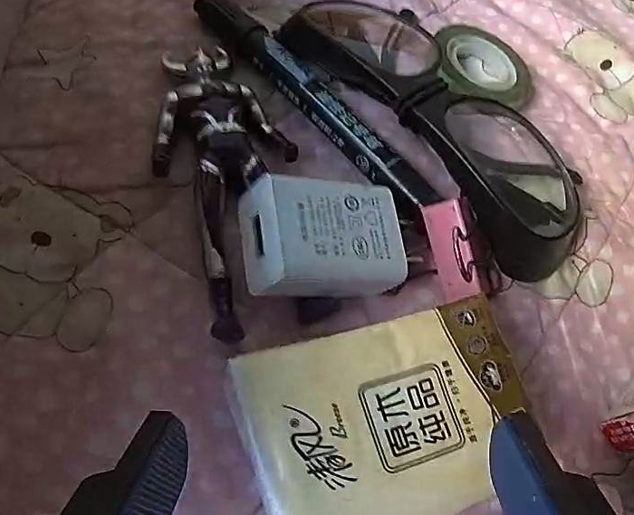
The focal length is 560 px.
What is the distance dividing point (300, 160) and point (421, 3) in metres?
0.123

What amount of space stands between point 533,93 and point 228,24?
0.138 meters

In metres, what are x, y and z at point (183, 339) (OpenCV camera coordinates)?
(-0.038, 0.023, 0.155)

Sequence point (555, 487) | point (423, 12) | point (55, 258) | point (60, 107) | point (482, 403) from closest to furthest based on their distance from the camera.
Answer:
point (555, 487), point (482, 403), point (55, 258), point (60, 107), point (423, 12)

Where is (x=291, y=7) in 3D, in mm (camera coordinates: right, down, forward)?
(-12, -112, 232)

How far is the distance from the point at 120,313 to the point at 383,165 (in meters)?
0.097

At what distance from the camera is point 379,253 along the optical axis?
0.520 feet

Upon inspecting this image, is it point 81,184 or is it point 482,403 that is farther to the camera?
point 81,184

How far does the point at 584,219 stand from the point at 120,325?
17.3 centimetres

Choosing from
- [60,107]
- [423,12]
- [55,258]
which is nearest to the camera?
[55,258]

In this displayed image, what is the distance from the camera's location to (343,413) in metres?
0.128

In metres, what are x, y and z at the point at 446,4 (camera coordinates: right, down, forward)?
(0.064, -0.128, 0.256)

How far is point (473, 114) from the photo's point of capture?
0.203m

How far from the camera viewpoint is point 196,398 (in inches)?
5.81

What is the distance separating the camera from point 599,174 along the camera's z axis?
22.1cm

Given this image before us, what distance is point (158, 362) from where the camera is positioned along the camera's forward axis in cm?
15.0

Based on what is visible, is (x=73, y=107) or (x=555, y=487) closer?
(x=555, y=487)

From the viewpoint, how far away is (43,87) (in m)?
0.189

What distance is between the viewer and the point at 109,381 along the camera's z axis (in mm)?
145

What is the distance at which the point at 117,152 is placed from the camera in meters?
0.180

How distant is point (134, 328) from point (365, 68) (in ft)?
0.381

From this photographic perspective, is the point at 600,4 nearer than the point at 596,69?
No

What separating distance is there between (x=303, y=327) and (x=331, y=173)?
5.8 cm
